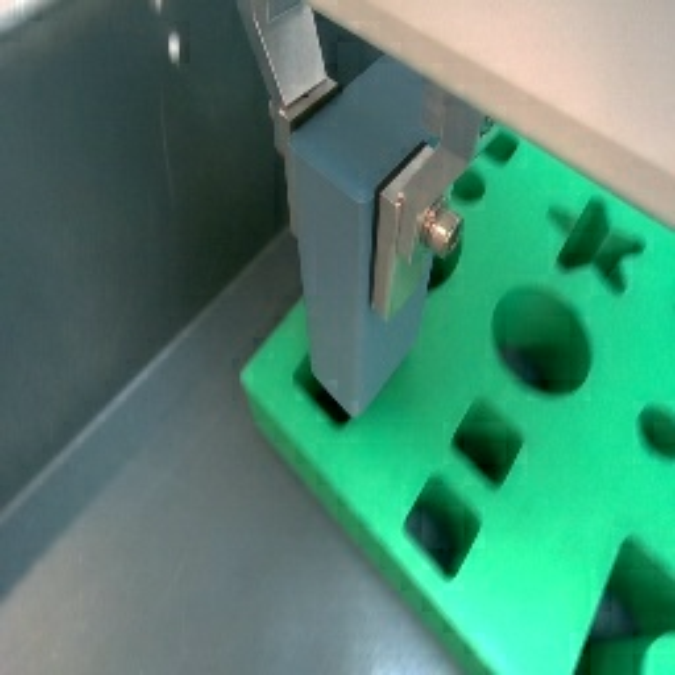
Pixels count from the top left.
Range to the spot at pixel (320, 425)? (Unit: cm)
20.0 centimeters
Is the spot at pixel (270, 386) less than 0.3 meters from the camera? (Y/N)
Y
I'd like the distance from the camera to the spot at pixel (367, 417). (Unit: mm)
201 millimeters
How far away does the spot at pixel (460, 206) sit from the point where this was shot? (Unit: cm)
25.5 centimeters
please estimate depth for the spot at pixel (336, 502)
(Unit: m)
0.201 meters
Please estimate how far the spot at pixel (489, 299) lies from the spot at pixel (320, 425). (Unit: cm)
10.9 centimeters
